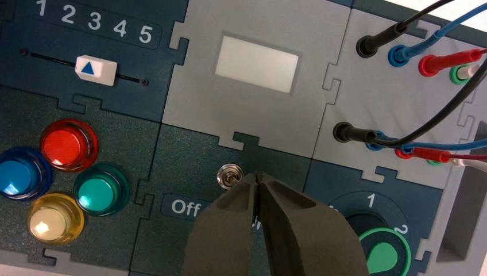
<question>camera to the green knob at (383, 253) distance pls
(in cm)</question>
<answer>~14.9 centimetres</answer>
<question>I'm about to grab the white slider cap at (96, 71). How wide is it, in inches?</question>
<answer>~0.5 inches</answer>
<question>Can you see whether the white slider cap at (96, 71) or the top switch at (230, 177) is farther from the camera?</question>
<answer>the top switch</answer>
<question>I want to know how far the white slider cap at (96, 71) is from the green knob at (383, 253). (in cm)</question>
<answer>~20.0 centimetres</answer>
